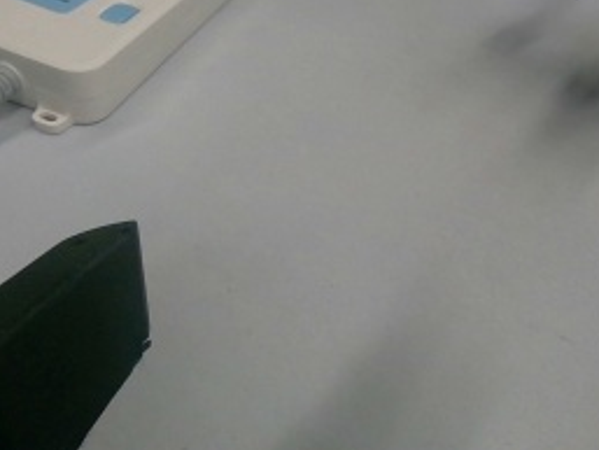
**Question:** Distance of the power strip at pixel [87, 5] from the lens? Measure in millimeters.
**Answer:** 234 mm

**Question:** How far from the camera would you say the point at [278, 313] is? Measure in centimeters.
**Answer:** 18.5 cm

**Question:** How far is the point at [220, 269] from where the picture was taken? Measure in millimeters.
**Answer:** 193 mm

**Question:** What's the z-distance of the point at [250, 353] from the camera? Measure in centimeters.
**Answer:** 17.3 cm

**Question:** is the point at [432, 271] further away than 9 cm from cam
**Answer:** yes

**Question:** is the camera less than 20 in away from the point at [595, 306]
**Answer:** yes

